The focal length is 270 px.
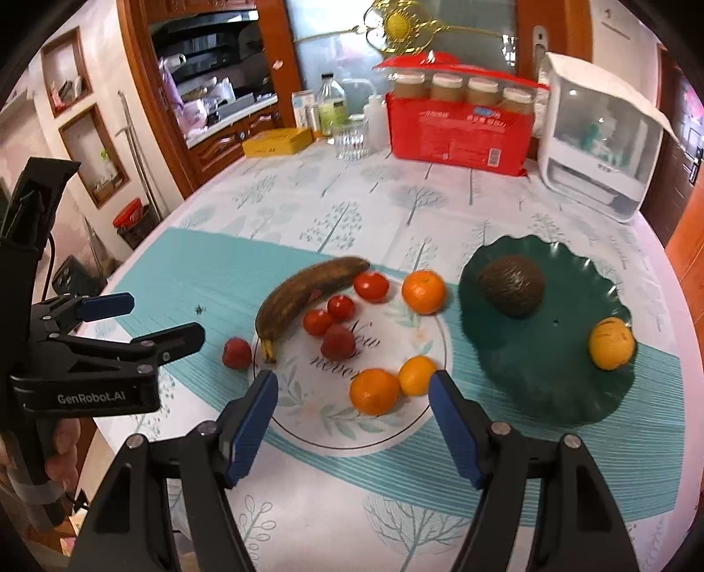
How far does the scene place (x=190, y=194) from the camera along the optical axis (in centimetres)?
115.5

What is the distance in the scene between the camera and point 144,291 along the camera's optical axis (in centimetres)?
35.8

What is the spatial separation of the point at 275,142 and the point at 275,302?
0.535 metres

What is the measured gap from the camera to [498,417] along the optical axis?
0.640 ft

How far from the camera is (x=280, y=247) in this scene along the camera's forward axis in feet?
1.197

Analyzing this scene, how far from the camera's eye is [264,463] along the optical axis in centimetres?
19.6

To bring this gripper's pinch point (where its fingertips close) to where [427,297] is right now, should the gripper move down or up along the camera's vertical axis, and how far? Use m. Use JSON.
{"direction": "up", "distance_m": 0.041}

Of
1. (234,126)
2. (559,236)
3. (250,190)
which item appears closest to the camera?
(559,236)

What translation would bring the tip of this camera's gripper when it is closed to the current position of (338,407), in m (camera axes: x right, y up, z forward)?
(-0.014, -0.056, 0.094)

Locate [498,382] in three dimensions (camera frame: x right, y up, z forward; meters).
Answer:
(0.118, -0.065, 0.190)

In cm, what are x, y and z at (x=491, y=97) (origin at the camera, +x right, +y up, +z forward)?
(24.4, 36.0, 32.3)

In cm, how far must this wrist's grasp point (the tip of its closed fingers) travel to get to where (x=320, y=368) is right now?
12.6

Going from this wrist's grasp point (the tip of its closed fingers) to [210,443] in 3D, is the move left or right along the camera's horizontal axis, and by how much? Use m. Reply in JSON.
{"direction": "left", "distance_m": 0.046}

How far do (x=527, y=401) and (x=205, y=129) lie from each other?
1697 mm

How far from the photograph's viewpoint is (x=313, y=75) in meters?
0.566

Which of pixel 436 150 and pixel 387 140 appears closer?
pixel 436 150

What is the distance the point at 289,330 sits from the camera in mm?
277

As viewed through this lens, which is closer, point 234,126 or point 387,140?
point 387,140

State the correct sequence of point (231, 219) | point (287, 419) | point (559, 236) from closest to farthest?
1. point (287, 419)
2. point (559, 236)
3. point (231, 219)

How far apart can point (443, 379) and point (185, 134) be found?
1639 millimetres

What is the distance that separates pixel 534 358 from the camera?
214 mm

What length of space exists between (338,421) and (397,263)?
19.3cm

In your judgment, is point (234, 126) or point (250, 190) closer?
point (250, 190)

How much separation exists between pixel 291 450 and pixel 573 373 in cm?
27.8

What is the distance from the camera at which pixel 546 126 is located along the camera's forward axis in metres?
0.335

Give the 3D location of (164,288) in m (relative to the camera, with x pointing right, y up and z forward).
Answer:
(-0.299, 0.022, 0.352)
